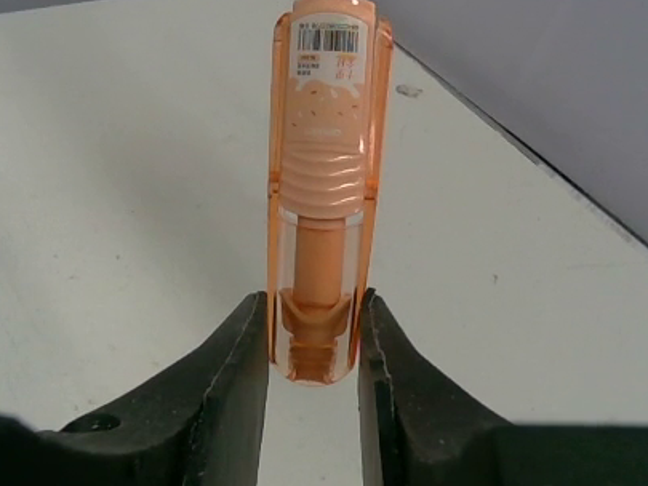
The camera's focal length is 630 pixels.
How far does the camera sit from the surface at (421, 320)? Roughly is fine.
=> Approx. 49 cm.
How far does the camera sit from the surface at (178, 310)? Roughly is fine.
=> Approx. 45 cm.
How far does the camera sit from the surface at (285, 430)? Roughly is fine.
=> Approx. 41 cm.
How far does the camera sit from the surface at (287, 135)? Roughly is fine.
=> Approx. 14 cm.
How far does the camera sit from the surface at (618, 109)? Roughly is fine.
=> Approx. 62 cm.
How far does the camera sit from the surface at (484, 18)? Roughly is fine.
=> Approx. 70 cm.
